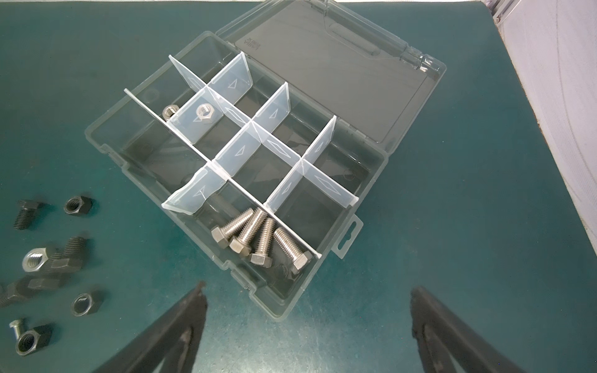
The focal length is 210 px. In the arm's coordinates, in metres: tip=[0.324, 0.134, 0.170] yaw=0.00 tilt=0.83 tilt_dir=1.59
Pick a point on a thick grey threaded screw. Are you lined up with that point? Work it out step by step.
Thick grey threaded screw: at (260, 258)
Going straight down, the gripper lands at: (306, 281)
Error right in the image ≈ -0.051 m
Error up in the image ≈ 0.021 m
Image right, in the arm's axes = (cos(yaw), sin(yaw)) = (cos(0.00), sin(0.00)) = (1.000, 0.000)
Image up, in the arm's axes = (-sin(yaw), cos(yaw)) = (0.000, 1.000)
Move = error right × image right + error up × image up = -0.051 × (1.000, 0.000) + 0.021 × (0.000, 1.000) = (-0.051, 0.021) m
Target = tip + move = (0.324, 0.134) + (-0.051, 0.021) = (0.273, 0.155) m
Length of the move = √((-0.051)² + 0.021²) = 0.055 m
Lined up (within 0.02 m)? 0.055 ≥ 0.02, so no
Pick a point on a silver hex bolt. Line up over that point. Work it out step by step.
Silver hex bolt: at (239, 244)
Going straight down, the gripper lands at: (306, 281)
Error right in the image ≈ -0.075 m
Error up in the image ≈ 0.035 m
Image right, in the arm's axes = (cos(yaw), sin(yaw)) = (cos(0.00), sin(0.00)) = (1.000, 0.000)
Image up, in the arm's axes = (-sin(yaw), cos(yaw)) = (0.000, 1.000)
Move = error right × image right + error up × image up = -0.075 × (1.000, 0.000) + 0.035 × (0.000, 1.000) = (-0.075, 0.035) m
Target = tip + move = (0.324, 0.134) + (-0.075, 0.035) = (0.249, 0.169) m
Length of the move = √((-0.075)² + 0.035²) = 0.083 m
Lined up already (within 0.02 m)? 0.083 ≥ 0.02, so no
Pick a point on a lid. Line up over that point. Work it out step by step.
Lid: at (353, 66)
Going straight down, the gripper lands at: (306, 281)
Error right in the image ≈ 0.078 m
Error up in the image ≈ 0.298 m
Image right, in the arm's axes = (cos(yaw), sin(yaw)) = (cos(0.00), sin(0.00)) = (1.000, 0.000)
Image up, in the arm's axes = (-sin(yaw), cos(yaw)) = (0.000, 1.000)
Move = error right × image right + error up × image up = 0.078 × (1.000, 0.000) + 0.298 × (0.000, 1.000) = (0.078, 0.298) m
Target = tip + move = (0.324, 0.134) + (0.078, 0.298) = (0.402, 0.432) m
Length of the move = √(0.078² + 0.298²) = 0.308 m
Lined up already (within 0.02 m)? 0.308 ≥ 0.02, so no
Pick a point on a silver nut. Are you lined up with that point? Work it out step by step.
Silver nut: at (77, 206)
Going straight down, the gripper lands at: (306, 281)
Error right in the image ≈ -0.287 m
Error up in the image ≈ 0.080 m
Image right, in the arm's axes = (cos(yaw), sin(yaw)) = (cos(0.00), sin(0.00)) = (1.000, 0.000)
Image up, in the arm's axes = (-sin(yaw), cos(yaw)) = (0.000, 1.000)
Move = error right × image right + error up × image up = -0.287 × (1.000, 0.000) + 0.080 × (0.000, 1.000) = (-0.287, 0.080) m
Target = tip + move = (0.324, 0.134) + (-0.287, 0.080) = (0.037, 0.214) m
Length of the move = √((-0.287)² + 0.080²) = 0.298 m
Lined up (within 0.02 m)? 0.298 ≥ 0.02, so no
